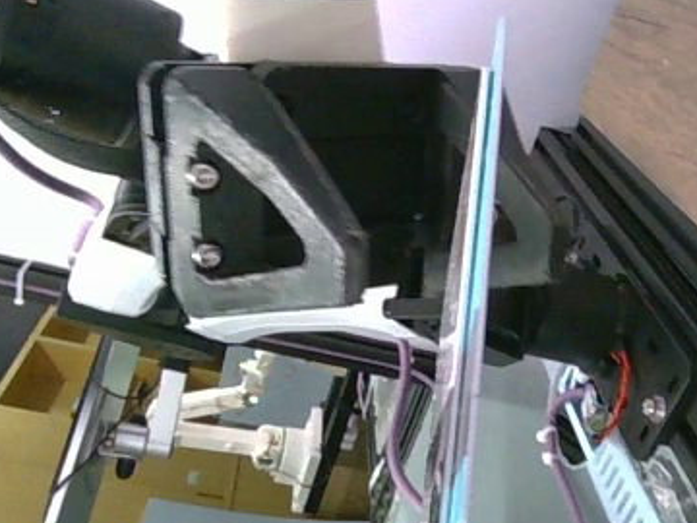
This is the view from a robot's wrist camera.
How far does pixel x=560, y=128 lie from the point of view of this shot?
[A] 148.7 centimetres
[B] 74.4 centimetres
[B]
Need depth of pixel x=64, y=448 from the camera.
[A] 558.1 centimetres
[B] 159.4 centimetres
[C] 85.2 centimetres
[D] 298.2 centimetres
[C]
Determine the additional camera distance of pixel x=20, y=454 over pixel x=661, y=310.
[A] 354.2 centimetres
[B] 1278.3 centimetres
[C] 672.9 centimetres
[A]
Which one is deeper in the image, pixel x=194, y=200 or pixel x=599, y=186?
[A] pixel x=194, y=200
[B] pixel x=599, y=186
[B]
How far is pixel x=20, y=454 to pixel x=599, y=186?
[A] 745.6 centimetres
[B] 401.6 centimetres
[B]
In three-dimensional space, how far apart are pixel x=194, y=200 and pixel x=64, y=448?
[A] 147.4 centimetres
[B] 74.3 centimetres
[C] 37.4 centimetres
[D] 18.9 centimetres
[B]
